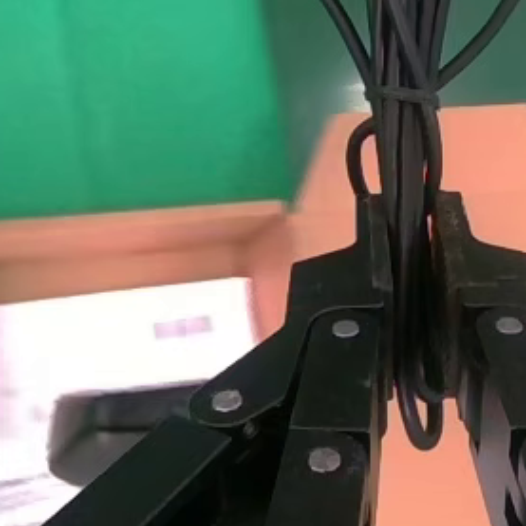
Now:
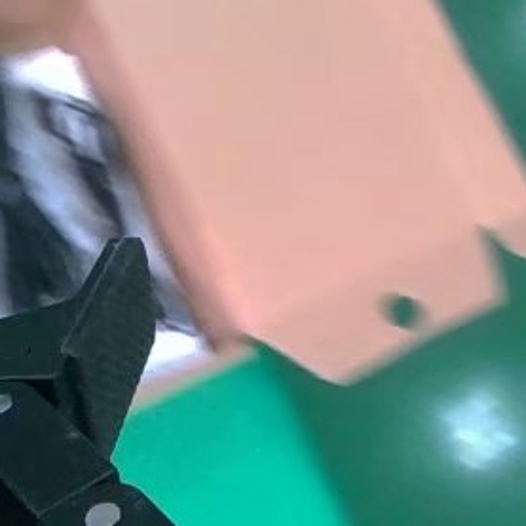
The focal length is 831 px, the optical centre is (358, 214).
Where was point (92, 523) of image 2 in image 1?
on the gripper
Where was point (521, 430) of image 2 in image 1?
out of view
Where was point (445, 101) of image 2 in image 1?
out of view
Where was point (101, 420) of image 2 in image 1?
on the gripper
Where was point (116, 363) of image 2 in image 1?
on the gripper
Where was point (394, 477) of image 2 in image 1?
out of view
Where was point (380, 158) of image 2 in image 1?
out of view
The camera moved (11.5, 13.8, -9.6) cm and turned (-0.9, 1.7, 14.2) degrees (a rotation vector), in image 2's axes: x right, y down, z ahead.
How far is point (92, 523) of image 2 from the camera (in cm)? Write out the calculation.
In image 1: it moves with the camera, so can't triangulate
Depth ≈ 8.0 cm
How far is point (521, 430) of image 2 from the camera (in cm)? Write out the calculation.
In image 1: out of view, so can't triangulate
Depth ≈ 51.7 cm
